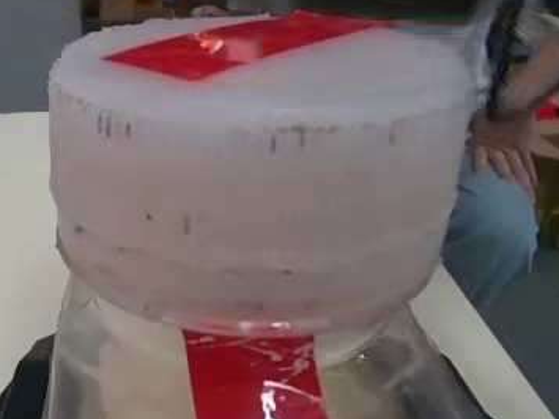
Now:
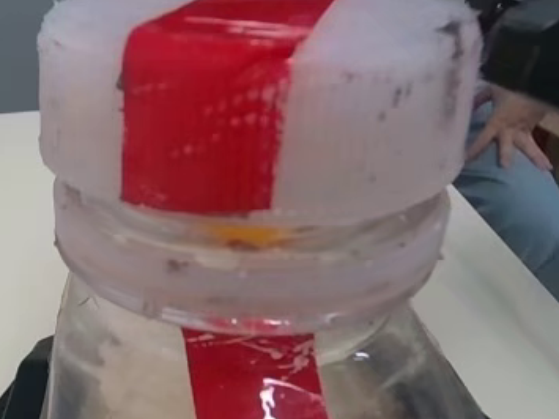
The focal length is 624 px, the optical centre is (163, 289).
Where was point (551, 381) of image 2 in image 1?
hidden
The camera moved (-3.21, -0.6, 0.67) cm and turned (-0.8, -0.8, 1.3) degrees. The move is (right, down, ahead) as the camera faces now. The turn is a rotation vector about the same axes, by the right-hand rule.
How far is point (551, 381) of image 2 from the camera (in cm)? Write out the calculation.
In image 1: hidden, so can't triangulate
Depth by eye ≈ 25.6 cm
